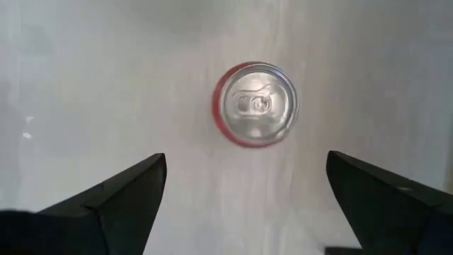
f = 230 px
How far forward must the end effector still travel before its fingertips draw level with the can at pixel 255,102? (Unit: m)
0.171 metres
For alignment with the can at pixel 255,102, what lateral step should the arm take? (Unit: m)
Right: 0.025 metres
